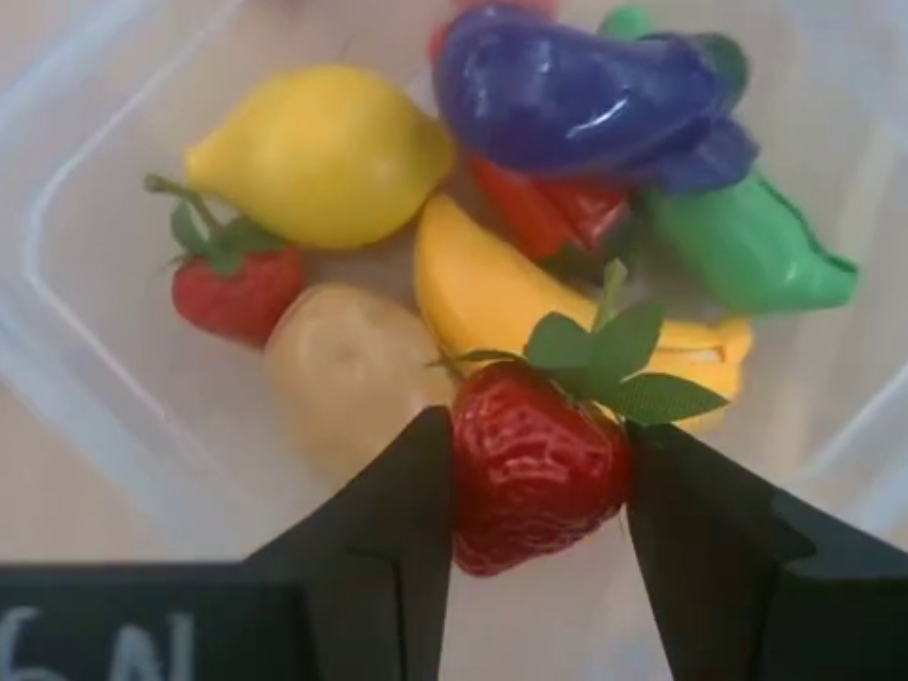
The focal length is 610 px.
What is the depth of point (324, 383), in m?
0.146
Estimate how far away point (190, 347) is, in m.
0.175
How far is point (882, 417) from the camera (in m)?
0.189
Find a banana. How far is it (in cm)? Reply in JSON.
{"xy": [487, 292], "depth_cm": 14.9}
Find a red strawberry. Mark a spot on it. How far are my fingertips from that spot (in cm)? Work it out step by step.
Where the fingertips would meet: at (524, 441), depth: about 10.9 cm
Red strawberry: at (540, 447), depth: about 9.2 cm
Forward = object depth - fingertip depth = 9.2 - 10.9 = -1.7 cm
Right of the fingertips: about 0.1 cm
Down from the fingertips: about -0.2 cm
Straight-line distance = sqrt(forward^2 + right^2 + down^2) = sqrt((-1.7)^2 + 0.1^2 + (-0.2)^2) = 1.7 cm
